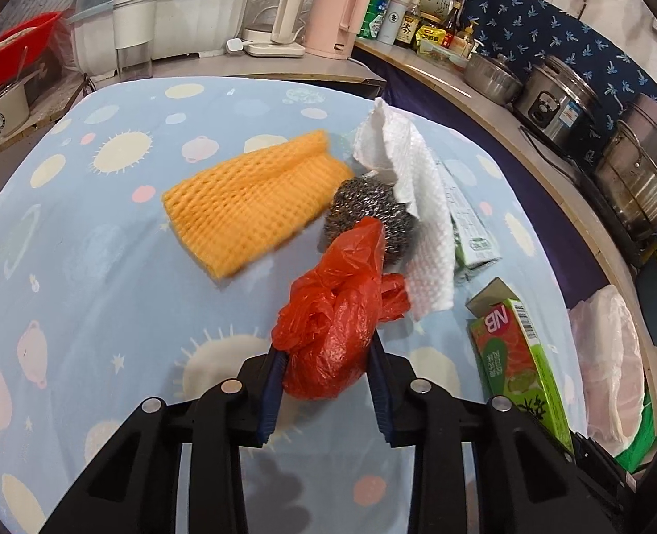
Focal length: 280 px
From the camera's point of view, which is nearer: the spot at pixel (407, 140) or the spot at pixel (132, 330)?
Answer: In the comparison between the spot at pixel (407, 140) and the spot at pixel (132, 330), the closer to the camera is the spot at pixel (132, 330).
i need the depth for the tablecloth seen at (101, 294)
A rough figure will do.
Answer: Relative to the camera, the tablecloth seen at (101, 294) sits at a depth of 12 cm.
What distance is there between the steel pot seen at (492, 78) and the tablecloth seen at (101, 294)? A rough figure will do.
Answer: The straight-line distance between the steel pot seen at (492, 78) and the tablecloth seen at (101, 294) is 92 cm.
Given the spot at pixel (353, 285) and the steel pot seen at (492, 78), return the one closer to the camera.
Answer: The spot at pixel (353, 285) and the steel pot seen at (492, 78) differ in depth, and the closer of them is the spot at pixel (353, 285).
How far away from the viewer does the spot at pixel (251, 80) sit? A rough figure will do.
Answer: In this image, the depth of the spot at pixel (251, 80) is roughly 30 cm.
Estimate how far from the lens the spot at pixel (290, 354) is. A rough figure will do.
Answer: The spot at pixel (290, 354) has a depth from the camera of 10 cm.
